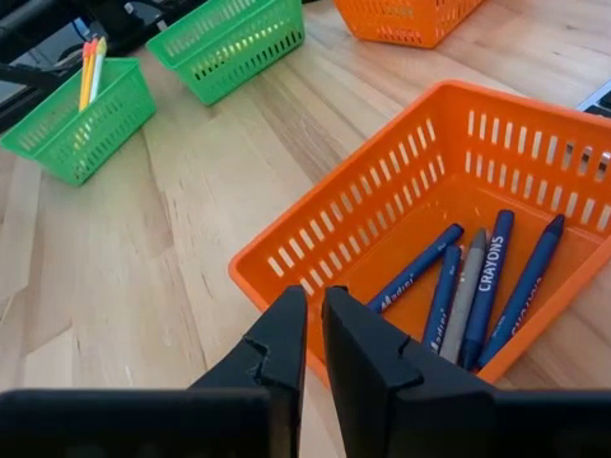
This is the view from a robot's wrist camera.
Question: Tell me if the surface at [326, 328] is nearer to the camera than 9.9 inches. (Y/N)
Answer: Y

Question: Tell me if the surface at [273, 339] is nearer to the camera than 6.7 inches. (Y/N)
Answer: Y

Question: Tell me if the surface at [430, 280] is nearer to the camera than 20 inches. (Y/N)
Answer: Y

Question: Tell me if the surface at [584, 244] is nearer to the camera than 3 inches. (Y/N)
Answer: N

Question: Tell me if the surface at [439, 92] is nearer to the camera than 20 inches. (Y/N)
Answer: Y

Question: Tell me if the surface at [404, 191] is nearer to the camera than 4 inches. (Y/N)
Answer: N

